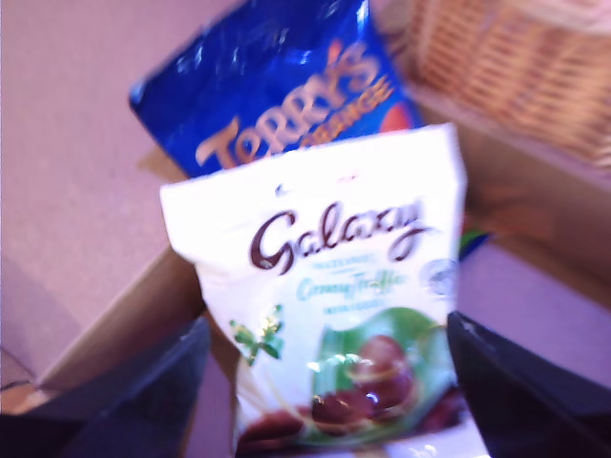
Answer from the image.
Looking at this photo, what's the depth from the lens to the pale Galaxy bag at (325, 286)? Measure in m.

~0.163 m.

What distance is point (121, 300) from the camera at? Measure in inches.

~6.3 in.

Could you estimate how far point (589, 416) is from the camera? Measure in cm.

~7.4 cm.

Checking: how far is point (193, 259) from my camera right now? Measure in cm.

~16.0 cm.

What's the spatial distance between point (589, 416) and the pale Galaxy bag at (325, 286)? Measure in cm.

~9.9 cm.

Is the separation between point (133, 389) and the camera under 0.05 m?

Nope.

